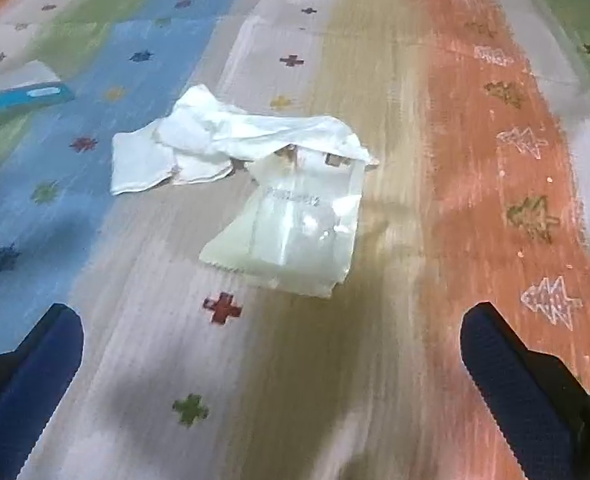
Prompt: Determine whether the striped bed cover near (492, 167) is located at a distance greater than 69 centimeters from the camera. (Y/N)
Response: N

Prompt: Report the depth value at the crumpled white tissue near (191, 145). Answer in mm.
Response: Approx. 306 millimeters

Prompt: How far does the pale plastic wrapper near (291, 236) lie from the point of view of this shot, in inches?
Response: Approx. 9.2 inches

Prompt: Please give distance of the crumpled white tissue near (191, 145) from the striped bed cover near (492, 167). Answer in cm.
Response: Approx. 21.3 centimeters

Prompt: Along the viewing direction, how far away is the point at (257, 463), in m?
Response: Approx. 0.193 meters

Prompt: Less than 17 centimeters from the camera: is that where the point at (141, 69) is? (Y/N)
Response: N

